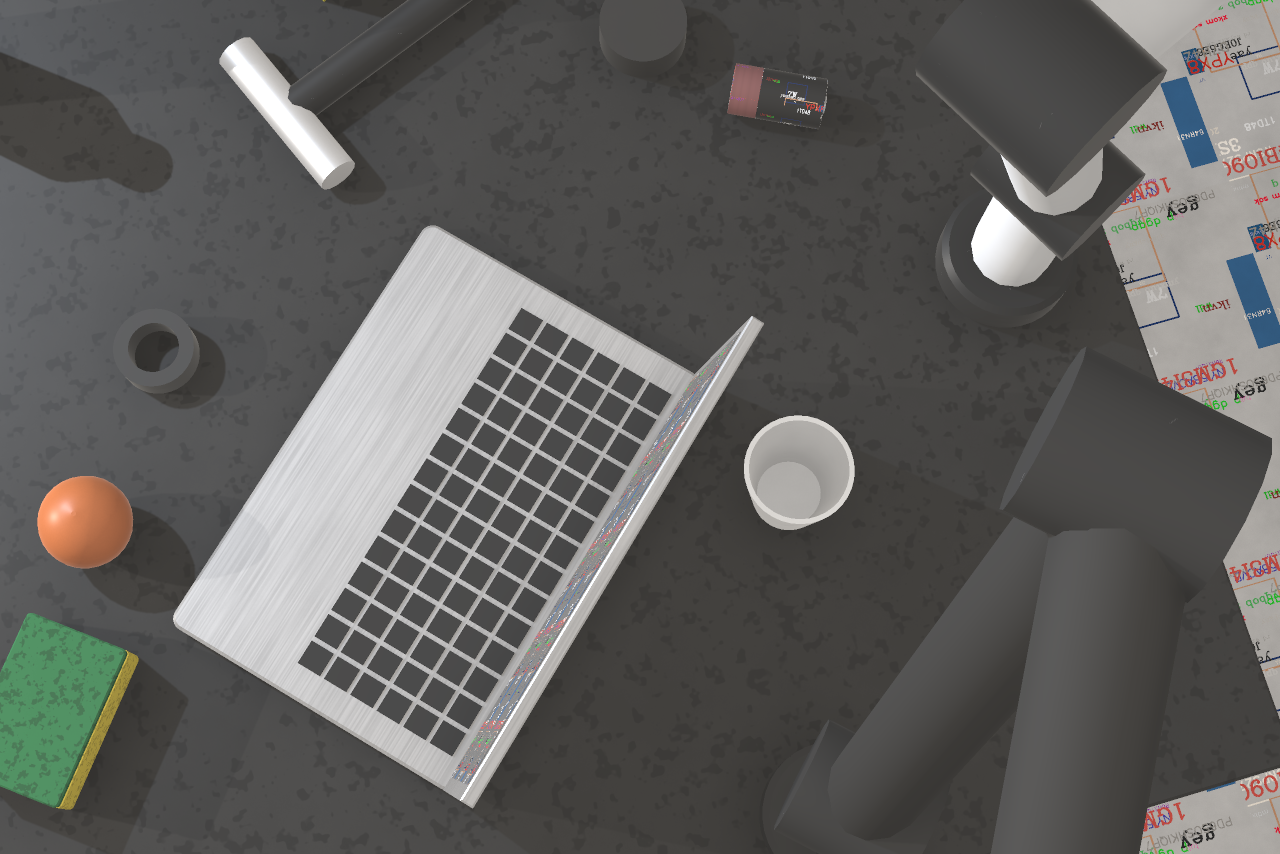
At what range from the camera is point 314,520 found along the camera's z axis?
1261 mm

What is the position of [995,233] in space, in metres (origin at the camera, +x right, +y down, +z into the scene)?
(0.214, -0.116, 1.217)

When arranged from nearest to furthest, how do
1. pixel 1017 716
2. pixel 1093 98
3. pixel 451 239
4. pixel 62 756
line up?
pixel 1017 716
pixel 1093 98
pixel 62 756
pixel 451 239

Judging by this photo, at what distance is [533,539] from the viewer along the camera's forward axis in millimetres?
1259

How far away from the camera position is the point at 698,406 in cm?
109.3

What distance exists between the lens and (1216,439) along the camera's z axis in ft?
2.27

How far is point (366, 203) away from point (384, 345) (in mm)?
101

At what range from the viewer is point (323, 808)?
48.55 inches

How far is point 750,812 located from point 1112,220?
47.38 inches

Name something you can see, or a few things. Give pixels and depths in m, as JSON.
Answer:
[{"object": "cup", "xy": [798, 471], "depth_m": 1.280}]

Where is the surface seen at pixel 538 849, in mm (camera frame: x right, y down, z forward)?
(-62, 256, 1230)

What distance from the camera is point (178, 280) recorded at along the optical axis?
1.31 metres

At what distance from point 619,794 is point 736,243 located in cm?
36.1

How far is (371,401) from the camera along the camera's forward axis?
1.28 meters

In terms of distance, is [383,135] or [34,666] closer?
[34,666]

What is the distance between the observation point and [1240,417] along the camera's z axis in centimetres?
220.0

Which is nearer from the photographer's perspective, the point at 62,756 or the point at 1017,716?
the point at 1017,716

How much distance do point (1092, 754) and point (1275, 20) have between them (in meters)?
1.80
